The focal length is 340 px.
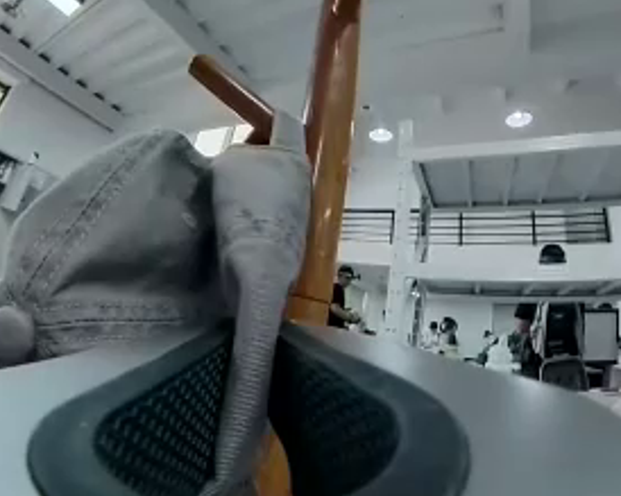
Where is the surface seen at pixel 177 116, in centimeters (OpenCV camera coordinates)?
(-129.3, -125.7, 299.7)

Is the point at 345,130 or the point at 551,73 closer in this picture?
the point at 345,130

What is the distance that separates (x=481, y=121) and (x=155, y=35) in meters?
3.950

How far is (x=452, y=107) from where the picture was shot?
13.484 ft

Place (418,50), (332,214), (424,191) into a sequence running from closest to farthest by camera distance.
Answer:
(332,214), (424,191), (418,50)

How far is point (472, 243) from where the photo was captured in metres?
6.851

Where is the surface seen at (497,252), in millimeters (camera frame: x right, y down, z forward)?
(3490, 199, 6293)

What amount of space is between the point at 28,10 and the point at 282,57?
2.245m

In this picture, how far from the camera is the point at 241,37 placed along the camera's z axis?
2.035m

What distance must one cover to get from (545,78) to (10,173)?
4147 mm

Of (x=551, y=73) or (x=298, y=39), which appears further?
(x=298, y=39)

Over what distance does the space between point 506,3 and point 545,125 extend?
9.610 ft

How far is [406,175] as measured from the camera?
3.982ft

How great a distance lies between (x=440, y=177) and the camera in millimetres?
1392

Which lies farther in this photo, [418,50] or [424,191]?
[418,50]

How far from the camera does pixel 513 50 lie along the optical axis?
1.639 m

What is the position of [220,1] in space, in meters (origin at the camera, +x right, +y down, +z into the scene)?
(-0.530, -1.529, 1.715)

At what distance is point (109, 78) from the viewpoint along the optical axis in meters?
2.712

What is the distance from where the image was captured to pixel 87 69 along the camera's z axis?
2.578 m

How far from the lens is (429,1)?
157.6 cm

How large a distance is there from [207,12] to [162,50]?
26.33 inches

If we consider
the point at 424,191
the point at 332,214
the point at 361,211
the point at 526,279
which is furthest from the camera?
the point at 361,211

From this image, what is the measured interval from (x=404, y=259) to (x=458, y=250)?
6.200 meters
